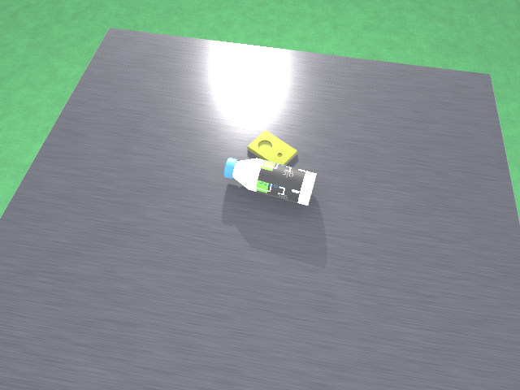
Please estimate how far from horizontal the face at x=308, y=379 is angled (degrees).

approx. 0°

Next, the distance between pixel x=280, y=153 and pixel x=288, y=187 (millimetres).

approx. 91 mm

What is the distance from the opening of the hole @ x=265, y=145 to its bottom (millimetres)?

approx. 4 mm

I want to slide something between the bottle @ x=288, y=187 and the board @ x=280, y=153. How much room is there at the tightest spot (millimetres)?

approx. 12 mm

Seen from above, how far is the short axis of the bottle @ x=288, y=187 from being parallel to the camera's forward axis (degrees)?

approx. 17°

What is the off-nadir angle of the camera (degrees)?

approx. 31°

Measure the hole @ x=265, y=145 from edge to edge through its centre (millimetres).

approx. 23 mm

